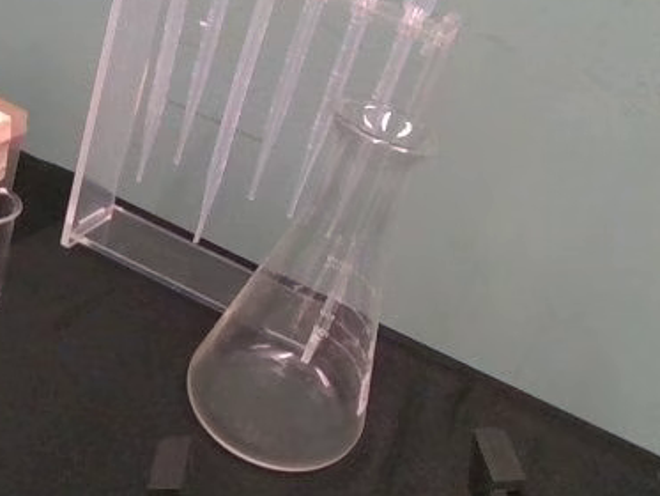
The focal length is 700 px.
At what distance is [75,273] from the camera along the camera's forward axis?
0.365m

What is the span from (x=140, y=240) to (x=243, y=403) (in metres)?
0.146

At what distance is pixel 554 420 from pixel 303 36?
258 millimetres

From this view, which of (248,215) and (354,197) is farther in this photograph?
(248,215)

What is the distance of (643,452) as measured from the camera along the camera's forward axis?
1.368 ft

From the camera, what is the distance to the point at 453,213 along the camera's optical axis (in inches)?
25.98

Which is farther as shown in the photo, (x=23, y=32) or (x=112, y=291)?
(x=23, y=32)

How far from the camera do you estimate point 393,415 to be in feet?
1.193

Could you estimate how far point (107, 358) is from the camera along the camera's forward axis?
1.057ft

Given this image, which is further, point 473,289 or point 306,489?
point 473,289

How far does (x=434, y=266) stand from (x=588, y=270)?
139mm

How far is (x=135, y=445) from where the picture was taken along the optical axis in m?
0.287

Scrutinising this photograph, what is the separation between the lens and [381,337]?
42.1cm

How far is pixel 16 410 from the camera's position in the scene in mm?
280

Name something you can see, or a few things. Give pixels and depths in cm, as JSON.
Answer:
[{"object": "conical flask", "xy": [289, 342], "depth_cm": 30.3}]

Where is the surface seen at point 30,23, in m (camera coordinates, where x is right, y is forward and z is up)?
(-0.320, 0.714, 0.239)

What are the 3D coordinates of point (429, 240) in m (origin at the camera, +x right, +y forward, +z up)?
(0.094, 0.677, 0.008)

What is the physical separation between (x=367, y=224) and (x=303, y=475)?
11.7 centimetres
